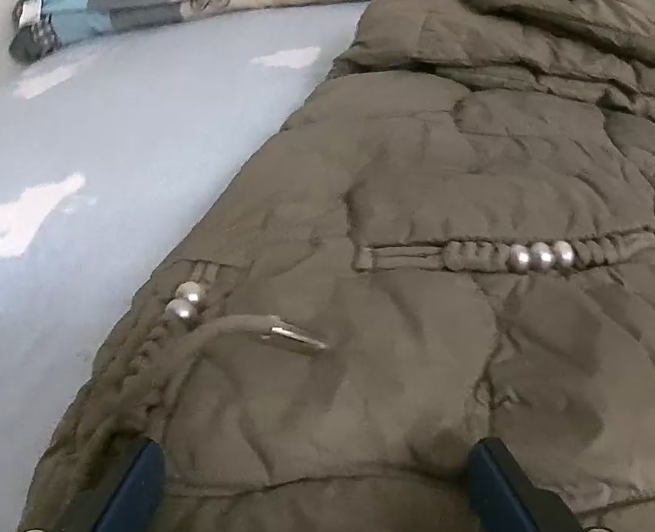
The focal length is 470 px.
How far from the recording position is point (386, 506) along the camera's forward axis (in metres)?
0.099

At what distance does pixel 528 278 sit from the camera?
158 mm

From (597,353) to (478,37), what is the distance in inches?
9.52

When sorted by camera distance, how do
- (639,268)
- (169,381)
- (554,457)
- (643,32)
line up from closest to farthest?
1. (554,457)
2. (169,381)
3. (639,268)
4. (643,32)

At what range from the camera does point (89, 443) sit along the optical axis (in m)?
0.105

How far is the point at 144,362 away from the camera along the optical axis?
128 mm

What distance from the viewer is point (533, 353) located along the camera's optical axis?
13.2 centimetres

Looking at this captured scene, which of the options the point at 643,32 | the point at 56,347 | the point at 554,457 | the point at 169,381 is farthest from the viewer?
the point at 643,32

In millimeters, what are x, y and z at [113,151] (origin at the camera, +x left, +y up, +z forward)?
(167, 94, 338)

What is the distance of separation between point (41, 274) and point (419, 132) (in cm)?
22.1

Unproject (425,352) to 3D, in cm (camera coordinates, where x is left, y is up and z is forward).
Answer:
(-2.8, -2.4, 13.1)

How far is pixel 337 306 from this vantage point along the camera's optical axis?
0.478 ft

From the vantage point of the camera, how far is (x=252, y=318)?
0.454ft

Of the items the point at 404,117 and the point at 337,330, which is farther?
the point at 404,117

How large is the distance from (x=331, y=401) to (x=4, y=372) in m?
0.172

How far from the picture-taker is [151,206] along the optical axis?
0.882 feet

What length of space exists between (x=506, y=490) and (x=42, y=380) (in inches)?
7.51

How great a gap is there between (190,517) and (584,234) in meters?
0.168

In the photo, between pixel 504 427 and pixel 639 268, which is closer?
pixel 504 427

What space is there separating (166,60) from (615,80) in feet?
1.566

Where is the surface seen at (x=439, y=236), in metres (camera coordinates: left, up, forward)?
(-0.041, 0.011, 0.173)

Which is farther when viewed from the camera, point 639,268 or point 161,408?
point 639,268

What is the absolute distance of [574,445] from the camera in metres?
0.103
